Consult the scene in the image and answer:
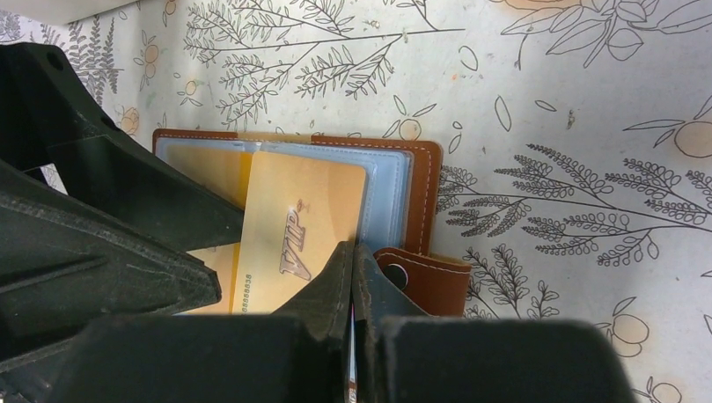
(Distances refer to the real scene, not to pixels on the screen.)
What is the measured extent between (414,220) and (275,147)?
2.71 inches

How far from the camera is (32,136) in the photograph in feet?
0.516

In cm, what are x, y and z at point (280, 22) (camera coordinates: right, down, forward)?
(-3.6, -8.5, 18.0)

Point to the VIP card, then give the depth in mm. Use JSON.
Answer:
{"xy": [300, 233], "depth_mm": 160}

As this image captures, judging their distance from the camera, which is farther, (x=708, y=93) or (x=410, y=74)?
(x=410, y=74)

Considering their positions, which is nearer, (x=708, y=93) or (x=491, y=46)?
(x=708, y=93)

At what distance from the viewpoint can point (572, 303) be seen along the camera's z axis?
0.406 ft

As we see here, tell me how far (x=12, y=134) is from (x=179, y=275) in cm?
9.9

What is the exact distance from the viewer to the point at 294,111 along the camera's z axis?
0.177m

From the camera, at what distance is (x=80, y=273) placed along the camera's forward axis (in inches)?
4.58

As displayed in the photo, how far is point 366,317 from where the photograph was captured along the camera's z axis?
0.253 feet

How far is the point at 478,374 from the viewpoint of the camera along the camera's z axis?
0.030m

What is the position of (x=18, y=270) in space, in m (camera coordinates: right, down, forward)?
(-0.102, 0.021, 0.113)

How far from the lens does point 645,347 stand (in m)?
0.115

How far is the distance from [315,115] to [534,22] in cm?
9.2

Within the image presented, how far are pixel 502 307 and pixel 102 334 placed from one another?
128mm

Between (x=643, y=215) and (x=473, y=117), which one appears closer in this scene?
(x=643, y=215)

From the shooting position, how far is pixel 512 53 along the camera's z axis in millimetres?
133
